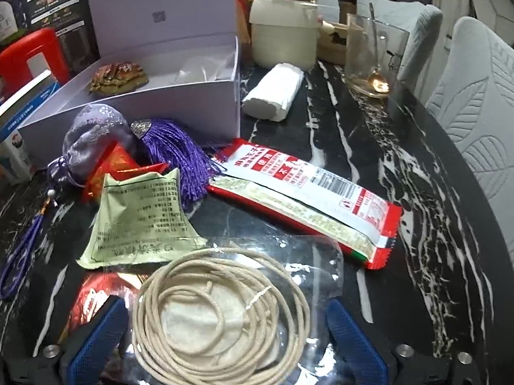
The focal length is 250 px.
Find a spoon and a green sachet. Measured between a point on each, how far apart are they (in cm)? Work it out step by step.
Spoon: pixel (378, 81), depth ≈ 23.7 cm
Green sachet: pixel (140, 225), depth ≈ 12.9 cm
Difference in the image plane ≈ 30.9 cm
Depth difference = 23.7 - 12.9 = 10.8 cm
Total distance = √(difference in the image plane² + depth difference²) = √(30.9² + 10.8²) = 32.7 cm
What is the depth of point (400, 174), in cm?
16.8
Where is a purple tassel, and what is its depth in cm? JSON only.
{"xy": [181, 157], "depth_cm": 16.2}
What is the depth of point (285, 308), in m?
0.110
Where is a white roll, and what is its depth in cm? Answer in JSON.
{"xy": [273, 91], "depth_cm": 21.5}
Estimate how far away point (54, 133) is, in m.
0.176
